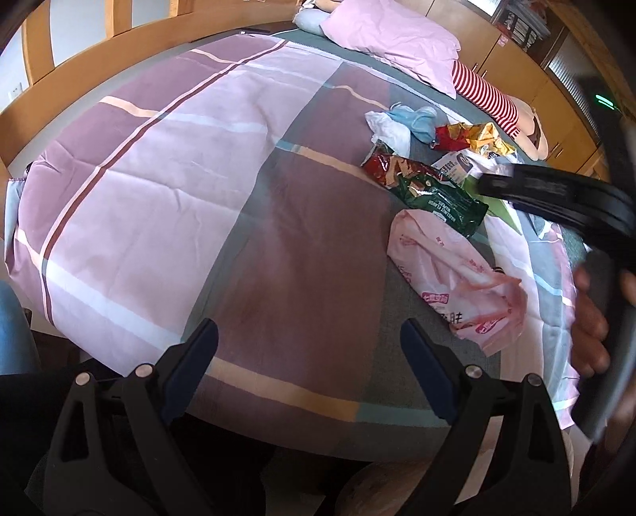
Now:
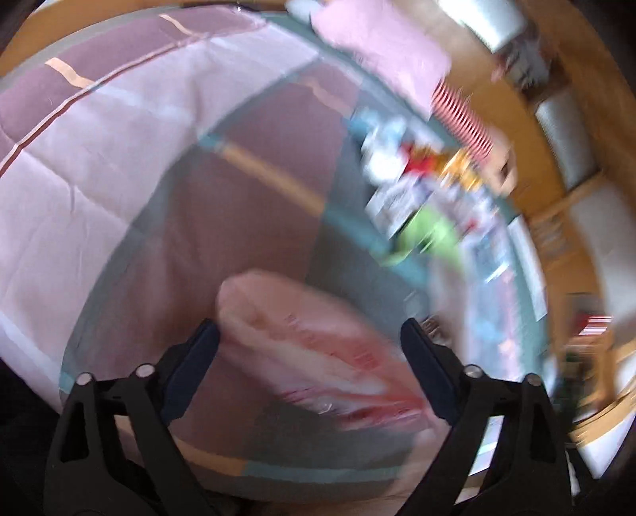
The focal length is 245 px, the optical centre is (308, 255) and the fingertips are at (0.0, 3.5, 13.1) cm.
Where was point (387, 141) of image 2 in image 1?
[426, 124]
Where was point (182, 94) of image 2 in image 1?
[246, 111]
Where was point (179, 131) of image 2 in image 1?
[257, 139]
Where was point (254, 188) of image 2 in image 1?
[334, 174]
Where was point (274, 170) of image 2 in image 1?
[345, 158]
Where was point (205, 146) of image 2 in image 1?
[284, 148]
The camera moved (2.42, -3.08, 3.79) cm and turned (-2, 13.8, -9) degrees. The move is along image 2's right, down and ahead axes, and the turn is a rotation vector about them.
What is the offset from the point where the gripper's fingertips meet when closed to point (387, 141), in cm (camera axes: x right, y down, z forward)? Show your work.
Same point in image 1: (426, 124)
Lens distortion: too large to triangulate
Estimated depth ≈ 27.3 cm
Right of the camera ≈ 10.0 cm
Down from the camera ≈ -14.3 cm
Offset = (right, down, depth) - fingertips = (10.0, -14.3, 27.3) - (0.0, 3.5, 13.1) = (10.0, -17.8, 14.2) cm
Between the fingers? no
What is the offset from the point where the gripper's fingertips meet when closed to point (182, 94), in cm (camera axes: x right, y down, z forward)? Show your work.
Same point in image 1: (246, 111)
Lens distortion: too large to triangulate
Estimated depth ≈ 17.5 cm
Right of the camera ≈ -12.2 cm
Down from the camera ≈ -15.6 cm
Offset = (right, down, depth) - fingertips = (-12.2, -15.6, 17.5) - (0.0, 3.5, 13.1) = (-12.2, -19.1, 4.4) cm
Between the fingers? no
